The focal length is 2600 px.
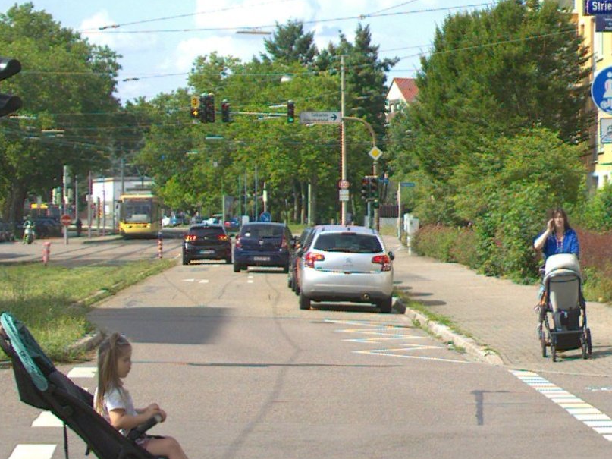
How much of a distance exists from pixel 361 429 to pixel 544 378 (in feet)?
23.0

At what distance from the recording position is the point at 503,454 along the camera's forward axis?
1669 cm

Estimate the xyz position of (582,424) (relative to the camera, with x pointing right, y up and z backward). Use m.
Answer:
(2.07, -1.45, -19.44)

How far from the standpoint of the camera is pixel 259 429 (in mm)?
18744

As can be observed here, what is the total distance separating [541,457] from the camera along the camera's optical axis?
53.9ft

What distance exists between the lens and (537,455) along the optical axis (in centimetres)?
1664

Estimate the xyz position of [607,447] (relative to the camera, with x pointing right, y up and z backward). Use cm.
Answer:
(200, -144, -1719)

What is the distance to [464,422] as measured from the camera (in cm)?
1971

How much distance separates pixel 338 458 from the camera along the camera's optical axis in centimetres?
1638

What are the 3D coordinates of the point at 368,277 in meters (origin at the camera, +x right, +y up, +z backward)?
(1.13, -0.86, -46.82)

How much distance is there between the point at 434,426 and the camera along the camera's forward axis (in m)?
19.4

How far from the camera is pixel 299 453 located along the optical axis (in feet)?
54.9

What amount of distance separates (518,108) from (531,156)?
488cm

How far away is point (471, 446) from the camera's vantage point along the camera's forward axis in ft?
57.0
